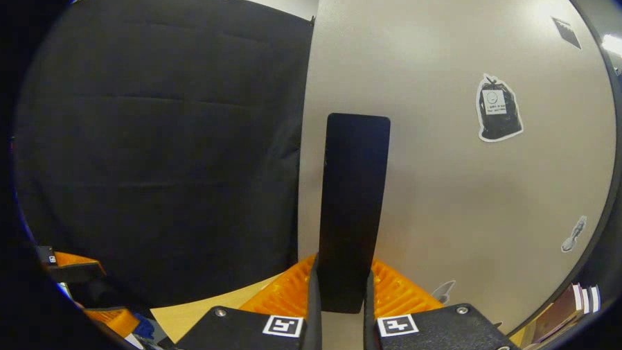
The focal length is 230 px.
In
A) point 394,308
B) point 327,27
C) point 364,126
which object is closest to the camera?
point 394,308

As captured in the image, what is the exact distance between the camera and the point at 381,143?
110mm

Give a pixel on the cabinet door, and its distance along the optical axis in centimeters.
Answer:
[450, 133], 13.0 centimeters

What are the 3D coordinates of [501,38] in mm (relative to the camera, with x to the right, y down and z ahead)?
(156, -129, 98)

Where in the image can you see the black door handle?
(354, 209)

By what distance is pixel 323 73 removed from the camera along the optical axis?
161 millimetres

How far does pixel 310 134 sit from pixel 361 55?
0.08 metres

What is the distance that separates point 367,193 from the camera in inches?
4.55

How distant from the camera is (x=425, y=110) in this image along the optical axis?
0.14 meters

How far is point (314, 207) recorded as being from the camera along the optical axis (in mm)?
165

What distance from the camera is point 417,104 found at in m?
0.14

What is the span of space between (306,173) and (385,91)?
0.297 feet

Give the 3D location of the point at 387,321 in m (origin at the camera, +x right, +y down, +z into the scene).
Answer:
(0.027, 0.067, 0.067)

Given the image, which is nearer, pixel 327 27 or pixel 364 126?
pixel 364 126

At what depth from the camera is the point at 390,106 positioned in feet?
0.47

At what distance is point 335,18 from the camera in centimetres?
15.2

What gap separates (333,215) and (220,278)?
658 mm

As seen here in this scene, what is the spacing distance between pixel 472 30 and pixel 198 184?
2.069 ft

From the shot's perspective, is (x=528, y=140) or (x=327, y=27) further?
(x=327, y=27)
